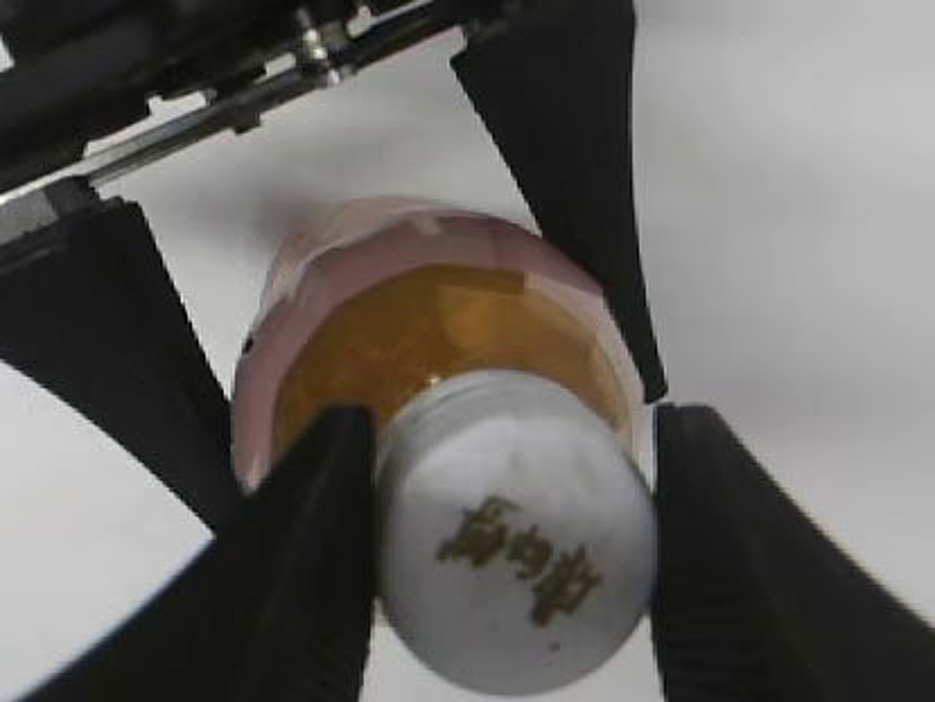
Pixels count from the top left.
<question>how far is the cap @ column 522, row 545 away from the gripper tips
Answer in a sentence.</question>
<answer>That's about 1.4 centimetres.</answer>
